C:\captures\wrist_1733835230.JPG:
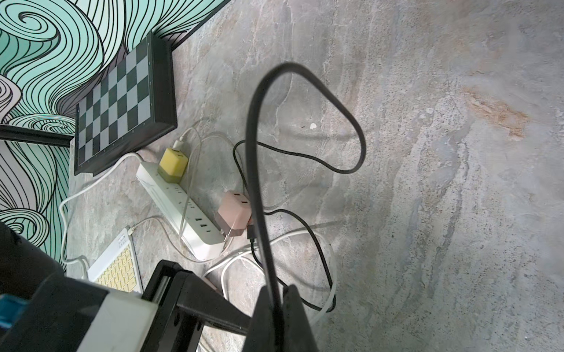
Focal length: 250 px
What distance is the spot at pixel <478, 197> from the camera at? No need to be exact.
220 millimeters

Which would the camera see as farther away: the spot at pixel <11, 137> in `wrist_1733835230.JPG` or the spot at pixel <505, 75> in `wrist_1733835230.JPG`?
the spot at pixel <11, 137> in `wrist_1733835230.JPG`

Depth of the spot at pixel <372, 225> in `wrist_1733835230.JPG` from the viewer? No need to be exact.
263 millimeters

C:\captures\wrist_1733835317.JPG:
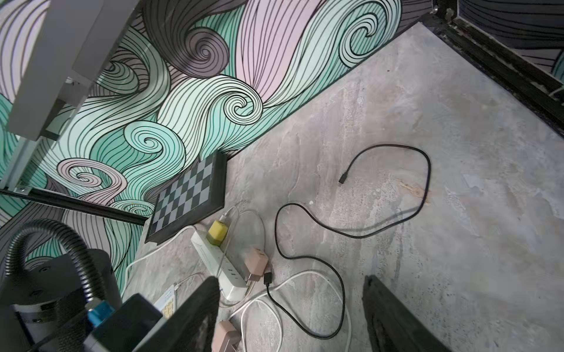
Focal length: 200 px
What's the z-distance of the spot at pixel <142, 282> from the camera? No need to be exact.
673 millimeters

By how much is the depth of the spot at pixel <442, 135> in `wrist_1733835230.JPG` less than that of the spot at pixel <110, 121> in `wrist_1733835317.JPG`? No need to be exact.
289 millimeters

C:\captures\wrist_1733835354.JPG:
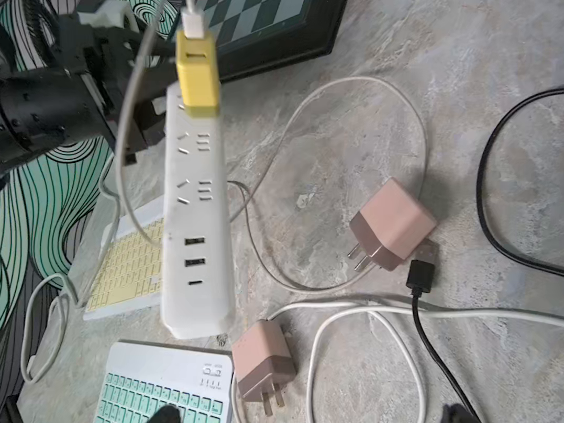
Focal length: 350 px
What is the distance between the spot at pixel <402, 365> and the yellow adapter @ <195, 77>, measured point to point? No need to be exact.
222 millimeters

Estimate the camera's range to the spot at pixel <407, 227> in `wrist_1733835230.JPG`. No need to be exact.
247 millimeters

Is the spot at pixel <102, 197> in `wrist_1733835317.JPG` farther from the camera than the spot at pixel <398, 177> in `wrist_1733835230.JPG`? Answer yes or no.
yes

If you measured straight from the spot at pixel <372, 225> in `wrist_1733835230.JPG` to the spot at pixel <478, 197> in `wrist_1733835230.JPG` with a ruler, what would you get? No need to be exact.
91 millimeters

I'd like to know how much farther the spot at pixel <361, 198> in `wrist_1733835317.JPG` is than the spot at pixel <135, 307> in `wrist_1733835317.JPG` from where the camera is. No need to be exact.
192 millimeters

